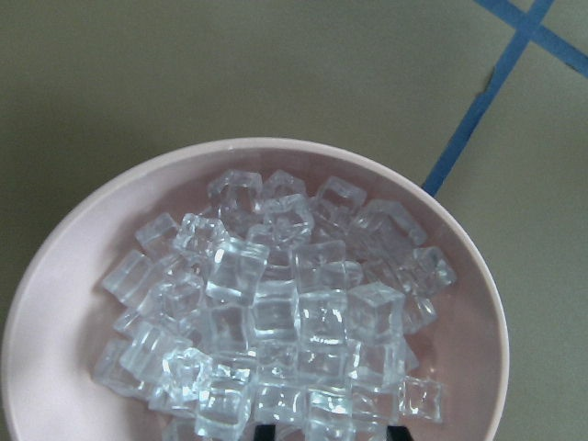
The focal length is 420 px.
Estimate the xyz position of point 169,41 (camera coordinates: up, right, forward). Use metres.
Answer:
(0.097, -0.069, 0.233)

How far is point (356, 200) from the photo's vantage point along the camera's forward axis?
200 millimetres

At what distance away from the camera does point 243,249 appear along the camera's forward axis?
19.4 cm

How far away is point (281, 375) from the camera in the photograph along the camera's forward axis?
8.09 inches

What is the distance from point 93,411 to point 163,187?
12.1 centimetres

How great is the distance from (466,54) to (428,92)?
30 mm

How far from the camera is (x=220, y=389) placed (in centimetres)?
19.8

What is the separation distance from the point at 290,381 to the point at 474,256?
4.11 inches

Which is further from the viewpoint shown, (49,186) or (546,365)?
(546,365)

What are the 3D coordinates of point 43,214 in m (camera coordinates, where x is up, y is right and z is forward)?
(0.003, -0.146, 0.246)

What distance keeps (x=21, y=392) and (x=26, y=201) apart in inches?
4.67

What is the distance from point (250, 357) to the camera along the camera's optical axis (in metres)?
0.205

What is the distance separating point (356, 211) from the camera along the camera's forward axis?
0.200 meters

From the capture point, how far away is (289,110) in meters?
0.245

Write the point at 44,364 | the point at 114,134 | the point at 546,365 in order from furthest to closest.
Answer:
the point at 546,365
the point at 114,134
the point at 44,364

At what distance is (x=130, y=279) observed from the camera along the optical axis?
8.46 inches

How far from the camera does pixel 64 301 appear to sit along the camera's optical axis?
18.6 cm

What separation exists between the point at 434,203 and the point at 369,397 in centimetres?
10.9

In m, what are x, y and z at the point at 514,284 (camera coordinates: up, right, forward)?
(-0.043, 0.144, 0.280)

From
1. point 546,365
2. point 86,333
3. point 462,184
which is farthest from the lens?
point 546,365

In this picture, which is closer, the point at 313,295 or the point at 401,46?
the point at 313,295

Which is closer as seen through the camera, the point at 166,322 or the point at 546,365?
the point at 166,322

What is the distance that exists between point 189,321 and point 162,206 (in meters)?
0.059
